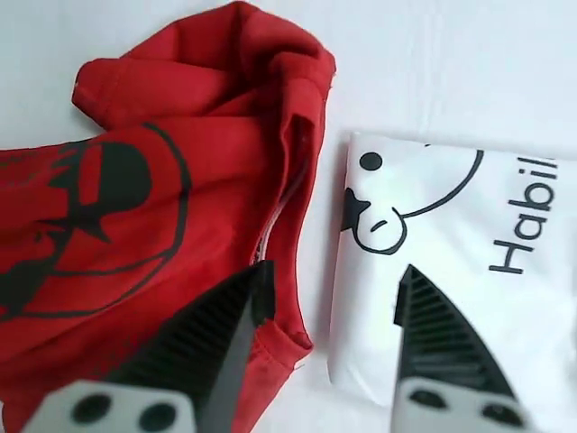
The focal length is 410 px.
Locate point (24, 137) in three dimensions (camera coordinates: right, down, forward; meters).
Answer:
(-0.146, -0.042, 0.218)

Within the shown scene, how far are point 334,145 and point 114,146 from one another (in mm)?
108

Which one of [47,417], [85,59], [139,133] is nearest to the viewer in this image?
[47,417]

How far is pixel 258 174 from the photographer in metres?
0.20

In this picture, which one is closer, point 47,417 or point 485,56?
point 47,417

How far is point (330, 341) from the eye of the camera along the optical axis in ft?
0.69

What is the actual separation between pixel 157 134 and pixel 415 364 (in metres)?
0.15

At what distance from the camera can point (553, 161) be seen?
0.643 feet

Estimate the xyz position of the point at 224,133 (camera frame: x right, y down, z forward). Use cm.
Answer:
(-3.4, -3.9, 19.0)

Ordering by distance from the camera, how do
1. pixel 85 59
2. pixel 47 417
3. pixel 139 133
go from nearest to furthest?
1. pixel 47 417
2. pixel 139 133
3. pixel 85 59

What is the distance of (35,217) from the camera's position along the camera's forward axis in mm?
187

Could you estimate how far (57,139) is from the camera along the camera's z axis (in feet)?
0.72

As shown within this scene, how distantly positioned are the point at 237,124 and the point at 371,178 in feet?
0.23

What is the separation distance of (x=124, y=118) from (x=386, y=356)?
17.4cm

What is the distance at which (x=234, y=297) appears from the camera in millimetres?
114

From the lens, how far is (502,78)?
0.707 feet

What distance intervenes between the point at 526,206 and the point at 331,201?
0.09m

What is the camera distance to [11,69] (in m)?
0.22

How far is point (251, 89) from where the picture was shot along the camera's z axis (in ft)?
0.67

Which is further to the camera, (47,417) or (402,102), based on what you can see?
(402,102)

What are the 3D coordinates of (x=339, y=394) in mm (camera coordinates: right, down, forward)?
(23, 97, 223)

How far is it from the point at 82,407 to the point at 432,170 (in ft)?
0.57

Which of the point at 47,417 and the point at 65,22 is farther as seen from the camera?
the point at 65,22
